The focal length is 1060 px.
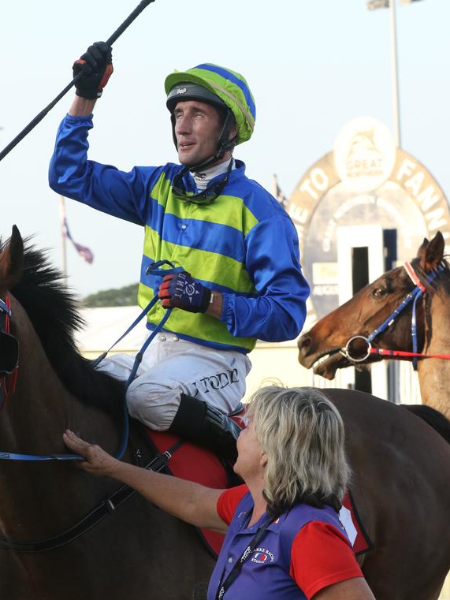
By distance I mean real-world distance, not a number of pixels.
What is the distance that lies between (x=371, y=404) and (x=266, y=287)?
964mm

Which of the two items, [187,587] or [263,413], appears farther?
[187,587]

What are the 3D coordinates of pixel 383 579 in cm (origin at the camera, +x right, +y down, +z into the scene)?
(56, 98, 375)

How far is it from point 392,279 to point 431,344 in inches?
18.3

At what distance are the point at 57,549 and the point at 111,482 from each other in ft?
0.85

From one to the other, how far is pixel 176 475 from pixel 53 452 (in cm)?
44

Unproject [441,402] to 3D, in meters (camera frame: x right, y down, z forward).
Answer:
(1.22, 0.58, 5.99)

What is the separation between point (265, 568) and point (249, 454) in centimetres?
25

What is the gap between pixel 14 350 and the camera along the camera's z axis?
2.66 m

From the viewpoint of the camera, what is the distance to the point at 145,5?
11.6 ft

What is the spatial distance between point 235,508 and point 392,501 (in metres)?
1.21

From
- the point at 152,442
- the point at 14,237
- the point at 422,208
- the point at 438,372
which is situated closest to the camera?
the point at 14,237

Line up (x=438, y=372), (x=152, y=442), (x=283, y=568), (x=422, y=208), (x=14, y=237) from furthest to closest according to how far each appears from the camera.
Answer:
(x=422, y=208), (x=438, y=372), (x=152, y=442), (x=14, y=237), (x=283, y=568)

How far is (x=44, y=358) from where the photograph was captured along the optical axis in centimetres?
299

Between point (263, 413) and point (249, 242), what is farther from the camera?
point (249, 242)

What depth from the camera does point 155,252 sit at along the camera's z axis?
3518 millimetres

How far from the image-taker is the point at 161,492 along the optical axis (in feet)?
9.52

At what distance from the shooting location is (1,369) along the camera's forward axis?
264cm

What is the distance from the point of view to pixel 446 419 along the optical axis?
4.42m

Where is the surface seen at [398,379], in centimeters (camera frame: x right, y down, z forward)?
(152, 70, 935)

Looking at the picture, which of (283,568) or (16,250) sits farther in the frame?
(16,250)

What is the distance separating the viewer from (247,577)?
2261mm

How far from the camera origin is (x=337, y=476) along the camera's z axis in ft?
7.51
